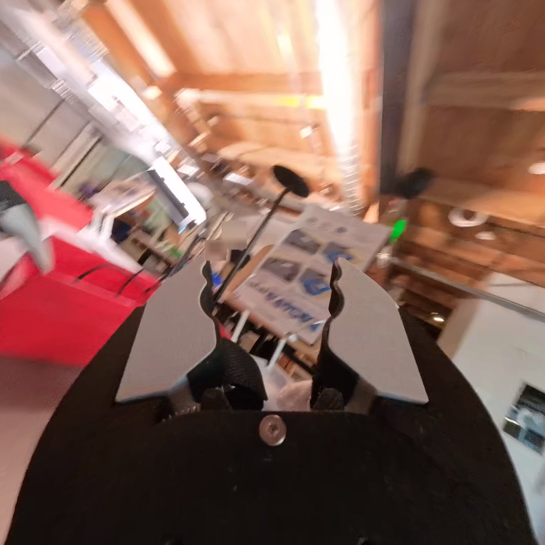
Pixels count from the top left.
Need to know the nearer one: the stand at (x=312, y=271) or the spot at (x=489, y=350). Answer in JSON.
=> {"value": "stand at (x=312, y=271)"}
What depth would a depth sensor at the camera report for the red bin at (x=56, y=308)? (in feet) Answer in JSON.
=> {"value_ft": 0.8}
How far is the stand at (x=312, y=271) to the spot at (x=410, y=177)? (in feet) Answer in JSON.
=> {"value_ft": 8.9}
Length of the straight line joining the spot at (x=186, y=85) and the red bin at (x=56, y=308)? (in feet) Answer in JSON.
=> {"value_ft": 15.9}
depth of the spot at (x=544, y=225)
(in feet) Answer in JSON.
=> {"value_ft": 7.8}
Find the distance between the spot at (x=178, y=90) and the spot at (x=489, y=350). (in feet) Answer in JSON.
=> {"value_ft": 21.6}
